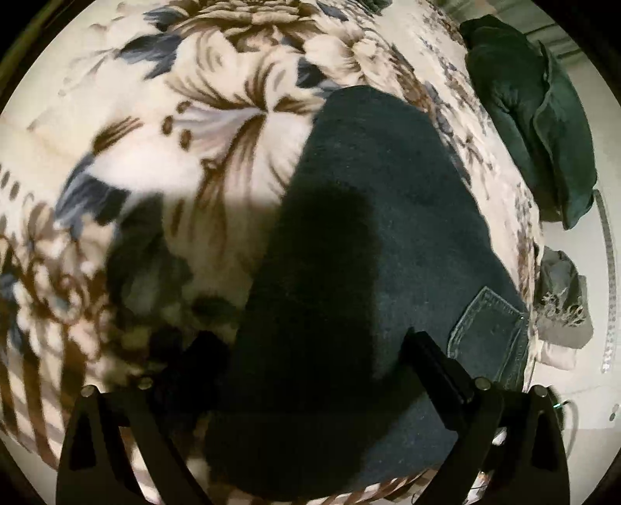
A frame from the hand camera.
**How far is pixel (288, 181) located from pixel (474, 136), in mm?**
340 millimeters

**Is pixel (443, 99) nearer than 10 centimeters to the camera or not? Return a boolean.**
false

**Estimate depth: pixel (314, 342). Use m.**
0.097 meters

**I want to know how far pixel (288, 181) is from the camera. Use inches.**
4.7 inches

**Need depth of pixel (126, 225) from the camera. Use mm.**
80 millimeters

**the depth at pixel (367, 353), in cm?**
10.3 centimeters

